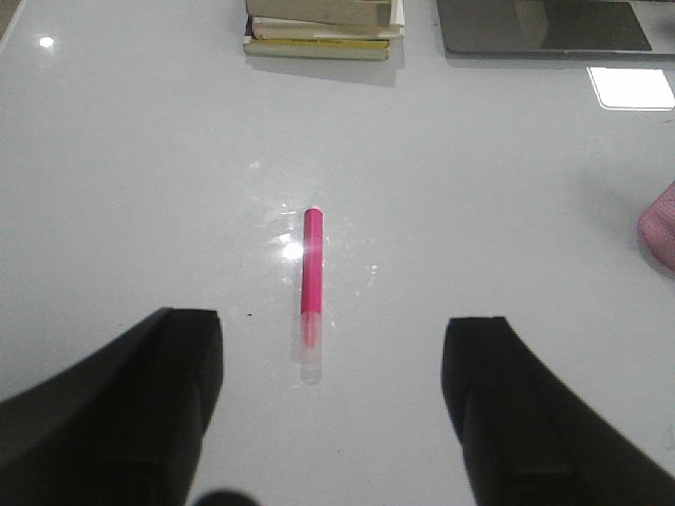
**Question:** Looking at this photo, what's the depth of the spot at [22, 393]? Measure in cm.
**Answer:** 7.8 cm

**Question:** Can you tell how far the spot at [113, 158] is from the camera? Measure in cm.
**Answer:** 47.2 cm

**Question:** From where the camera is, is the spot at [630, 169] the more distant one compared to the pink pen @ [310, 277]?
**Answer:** yep

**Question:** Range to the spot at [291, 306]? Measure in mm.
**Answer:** 399 mm

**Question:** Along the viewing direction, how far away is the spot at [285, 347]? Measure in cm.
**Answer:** 38.2 cm

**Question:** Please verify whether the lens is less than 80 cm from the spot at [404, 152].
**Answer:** yep

